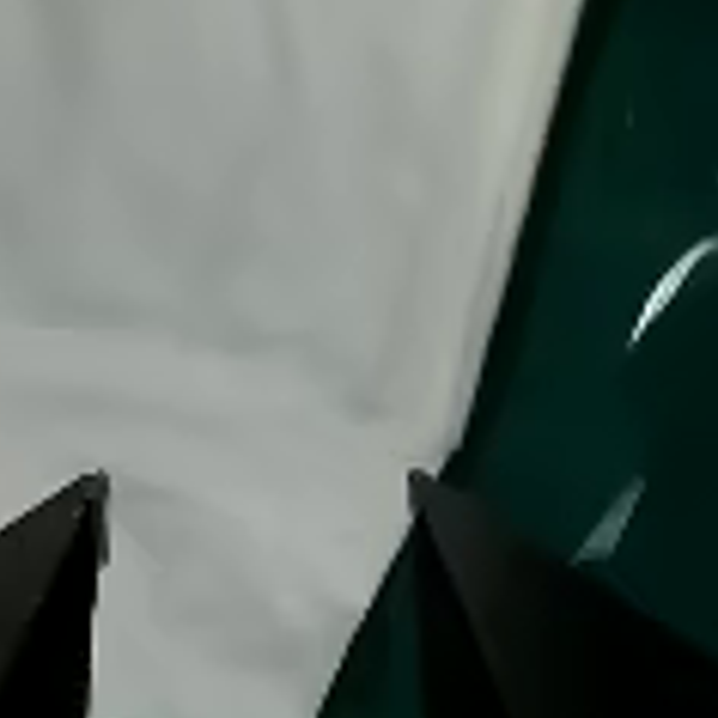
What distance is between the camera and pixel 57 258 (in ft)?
0.927

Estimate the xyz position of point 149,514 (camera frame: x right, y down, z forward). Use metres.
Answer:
(-0.047, 0.035, 0.315)

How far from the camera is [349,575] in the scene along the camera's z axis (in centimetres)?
30.0

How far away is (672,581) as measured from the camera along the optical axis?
28.2 centimetres

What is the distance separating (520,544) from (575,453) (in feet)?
0.423

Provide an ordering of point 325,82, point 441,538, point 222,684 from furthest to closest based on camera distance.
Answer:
point 222,684, point 325,82, point 441,538

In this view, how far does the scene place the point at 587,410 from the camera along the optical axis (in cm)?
26.6

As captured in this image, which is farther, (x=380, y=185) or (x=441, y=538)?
(x=380, y=185)

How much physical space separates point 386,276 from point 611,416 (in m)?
0.049

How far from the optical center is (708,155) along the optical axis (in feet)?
0.768

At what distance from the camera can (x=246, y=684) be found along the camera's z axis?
1.096ft

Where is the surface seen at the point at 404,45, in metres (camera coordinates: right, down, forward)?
(0.008, -0.053, 0.238)

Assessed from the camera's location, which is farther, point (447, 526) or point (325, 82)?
point (325, 82)

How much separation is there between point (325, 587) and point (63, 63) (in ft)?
0.406

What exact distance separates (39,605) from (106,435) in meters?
0.173

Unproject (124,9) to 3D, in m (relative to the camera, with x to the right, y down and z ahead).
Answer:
(-0.042, -0.064, 0.250)

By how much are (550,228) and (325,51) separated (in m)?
0.050

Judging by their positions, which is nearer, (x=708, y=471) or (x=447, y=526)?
(x=447, y=526)

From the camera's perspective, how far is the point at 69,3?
0.828ft

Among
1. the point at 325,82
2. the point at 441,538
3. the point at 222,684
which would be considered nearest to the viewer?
the point at 441,538

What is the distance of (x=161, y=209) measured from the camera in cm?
26.9

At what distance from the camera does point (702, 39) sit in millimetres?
225
